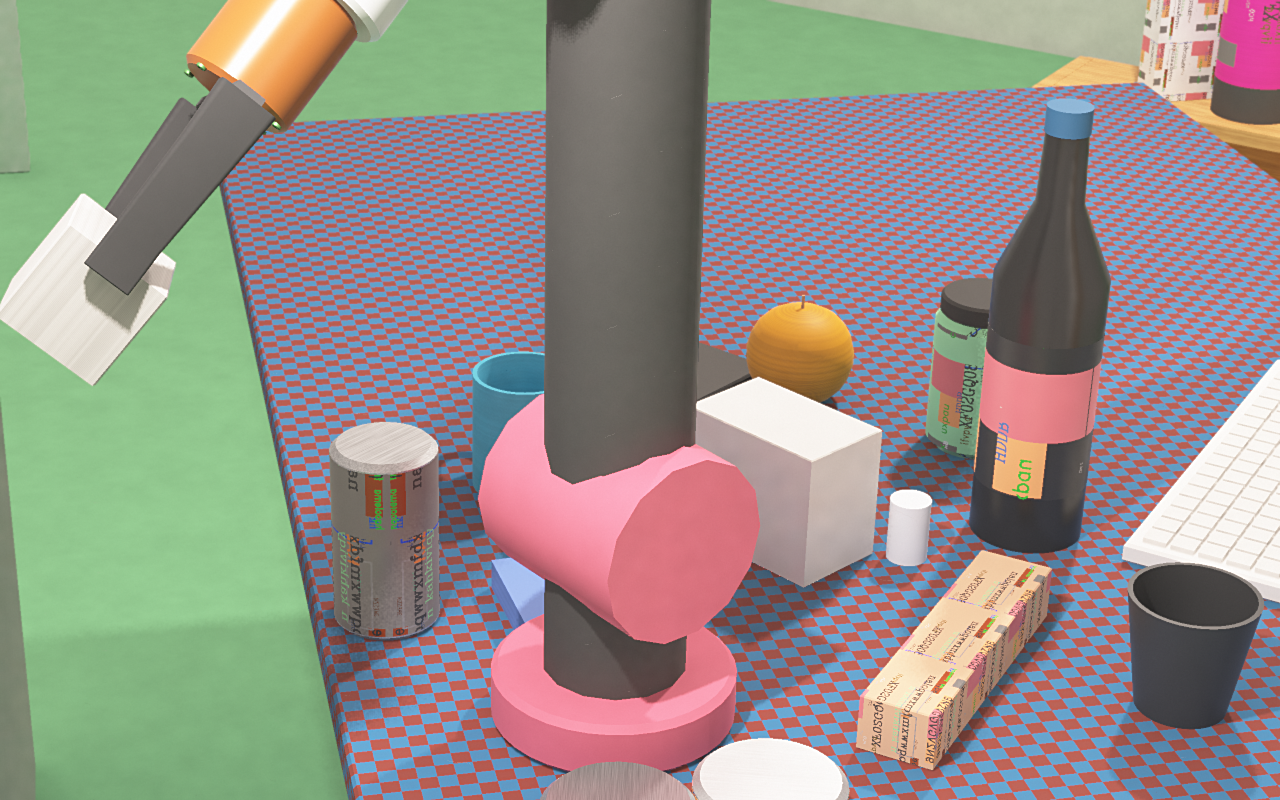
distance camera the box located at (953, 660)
140 centimeters

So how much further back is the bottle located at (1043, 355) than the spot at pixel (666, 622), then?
22 centimeters

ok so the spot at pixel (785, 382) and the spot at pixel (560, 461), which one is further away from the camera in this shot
the spot at pixel (785, 382)

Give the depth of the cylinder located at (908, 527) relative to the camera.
156 centimeters

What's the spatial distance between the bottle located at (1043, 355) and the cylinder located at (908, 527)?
14 centimeters

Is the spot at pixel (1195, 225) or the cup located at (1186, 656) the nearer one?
the cup located at (1186, 656)

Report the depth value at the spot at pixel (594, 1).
118 centimeters

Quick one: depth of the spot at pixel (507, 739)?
137 centimeters

